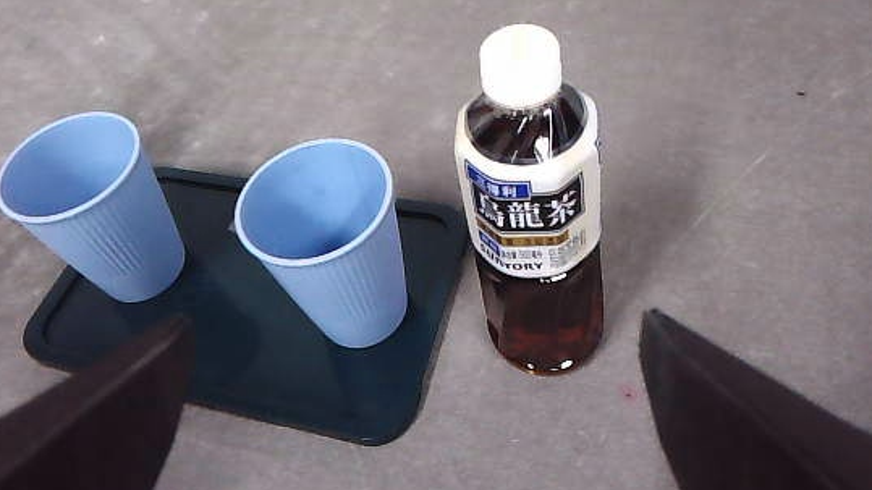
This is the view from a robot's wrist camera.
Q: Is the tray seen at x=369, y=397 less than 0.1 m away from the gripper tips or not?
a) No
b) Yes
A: a
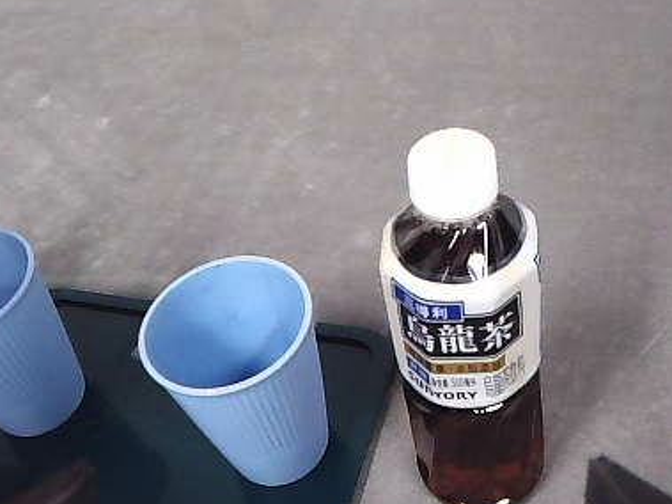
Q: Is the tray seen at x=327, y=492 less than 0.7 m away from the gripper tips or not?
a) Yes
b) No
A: a
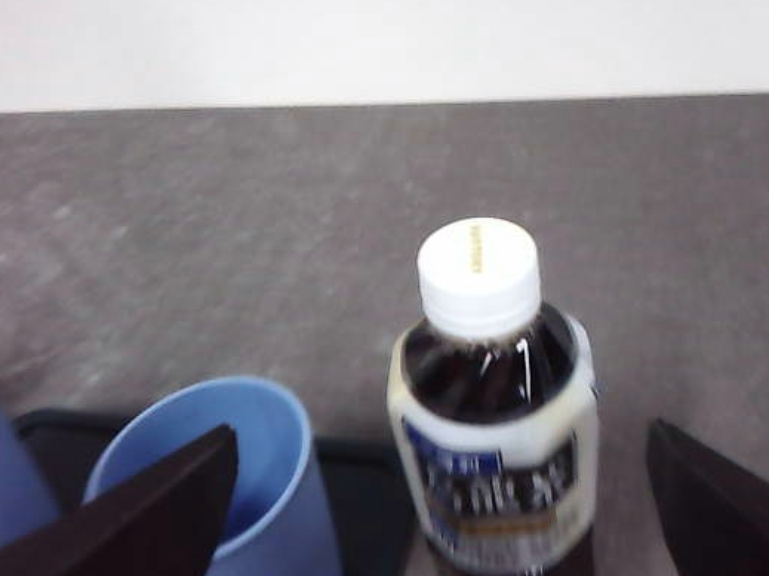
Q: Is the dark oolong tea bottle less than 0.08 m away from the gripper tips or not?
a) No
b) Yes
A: b
